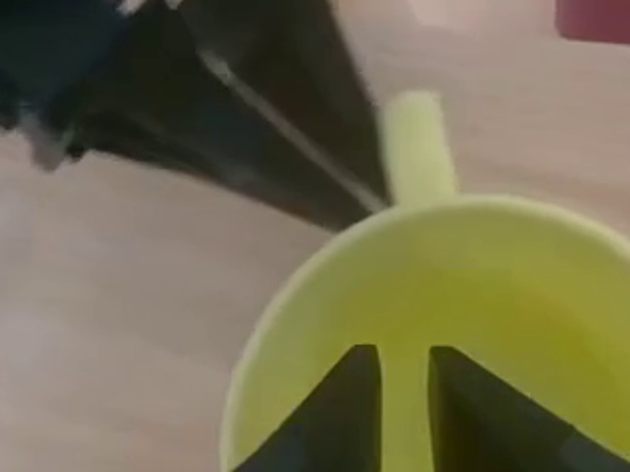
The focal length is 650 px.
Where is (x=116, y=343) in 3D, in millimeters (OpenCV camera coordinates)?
(-70, 39, 232)

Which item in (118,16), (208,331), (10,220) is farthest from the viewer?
(10,220)

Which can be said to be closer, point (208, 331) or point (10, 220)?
point (208, 331)

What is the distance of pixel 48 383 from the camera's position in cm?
23.6

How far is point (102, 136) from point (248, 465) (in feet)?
0.289

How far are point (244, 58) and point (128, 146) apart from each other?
1.45 inches

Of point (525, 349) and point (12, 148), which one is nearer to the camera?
point (525, 349)

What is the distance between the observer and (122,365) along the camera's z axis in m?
0.229

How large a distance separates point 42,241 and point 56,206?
0.049 feet

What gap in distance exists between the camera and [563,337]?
123 millimetres

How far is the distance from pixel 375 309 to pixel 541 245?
0.111ft

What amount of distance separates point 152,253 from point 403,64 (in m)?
0.113

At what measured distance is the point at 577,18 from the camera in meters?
0.352

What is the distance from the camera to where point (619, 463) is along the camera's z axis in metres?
0.062

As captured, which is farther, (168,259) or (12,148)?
(12,148)

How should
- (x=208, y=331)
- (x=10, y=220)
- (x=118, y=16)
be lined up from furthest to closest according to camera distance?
1. (x=10, y=220)
2. (x=208, y=331)
3. (x=118, y=16)

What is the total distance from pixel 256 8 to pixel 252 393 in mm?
80

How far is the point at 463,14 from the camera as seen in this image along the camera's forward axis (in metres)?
0.404

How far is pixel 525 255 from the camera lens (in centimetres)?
11.9

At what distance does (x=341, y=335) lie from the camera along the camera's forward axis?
12.7 cm

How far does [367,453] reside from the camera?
7.2 centimetres

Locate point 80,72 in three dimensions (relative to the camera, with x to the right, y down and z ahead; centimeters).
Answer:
(-3.9, -2.7, 11.2)

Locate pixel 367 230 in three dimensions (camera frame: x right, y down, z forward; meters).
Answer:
(0.010, -0.001, 0.118)
